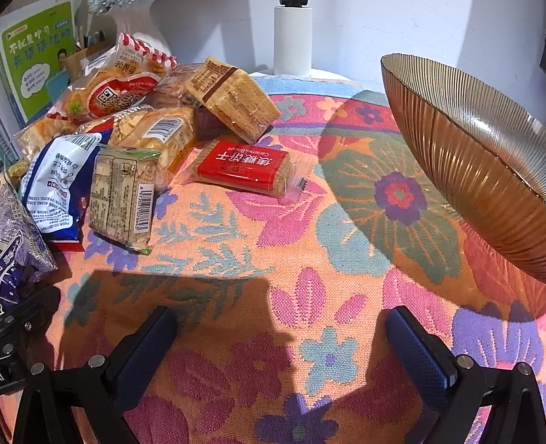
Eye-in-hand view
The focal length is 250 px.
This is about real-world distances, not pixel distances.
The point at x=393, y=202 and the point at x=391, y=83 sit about 77 mm from each other.
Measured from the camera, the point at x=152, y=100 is 205 mm away.
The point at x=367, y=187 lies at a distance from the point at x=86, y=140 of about 197 mm.
